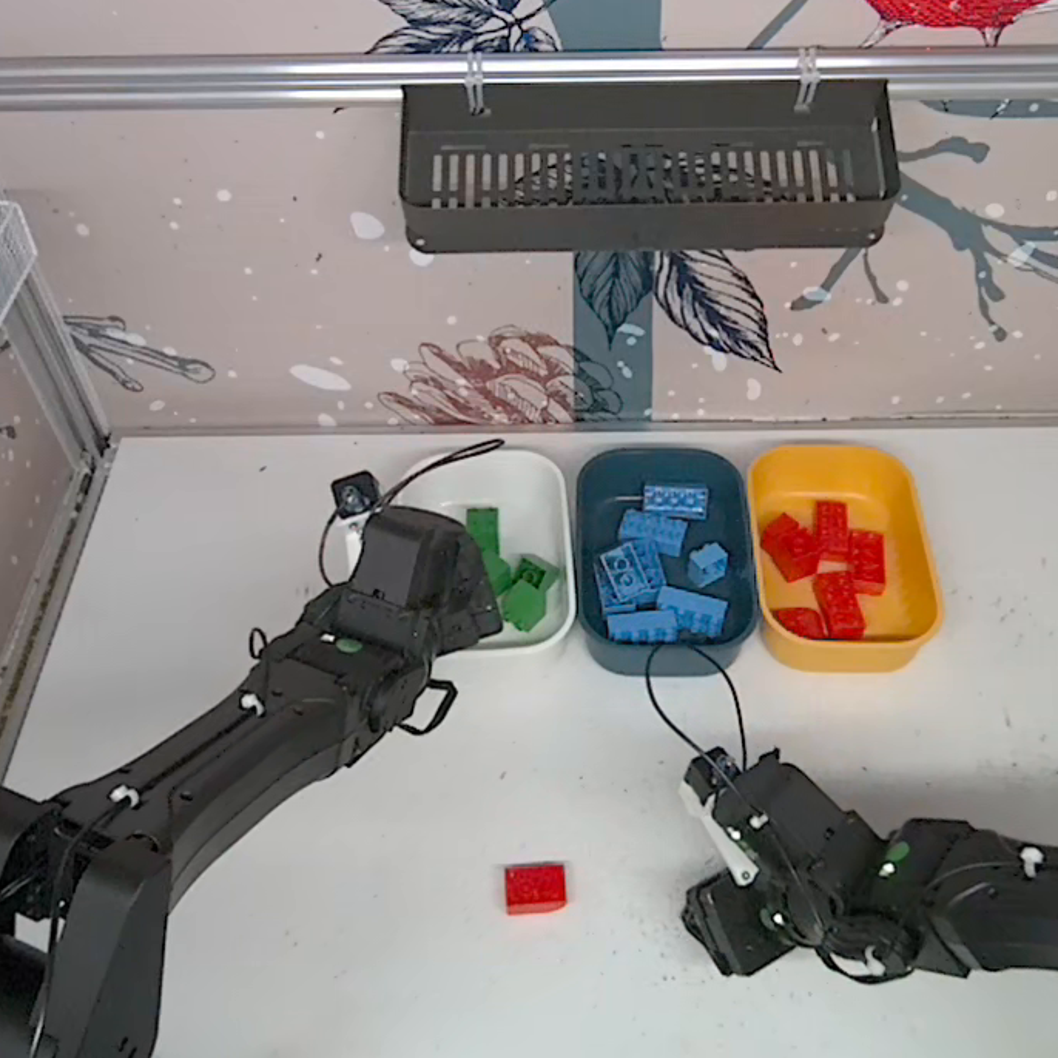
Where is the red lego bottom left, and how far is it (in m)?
(532, 889), 0.893 m
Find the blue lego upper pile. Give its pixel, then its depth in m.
(693, 503), 1.151 m
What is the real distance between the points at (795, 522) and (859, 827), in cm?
45.9
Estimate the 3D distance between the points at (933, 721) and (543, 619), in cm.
36.8
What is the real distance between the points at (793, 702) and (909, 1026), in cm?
29.3
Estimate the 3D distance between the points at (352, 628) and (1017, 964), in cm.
42.5
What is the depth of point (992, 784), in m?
0.967
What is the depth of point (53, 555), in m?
1.195
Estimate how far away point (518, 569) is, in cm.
108.2
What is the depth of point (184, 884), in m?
0.501
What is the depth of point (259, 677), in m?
0.622
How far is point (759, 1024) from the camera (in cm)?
83.9
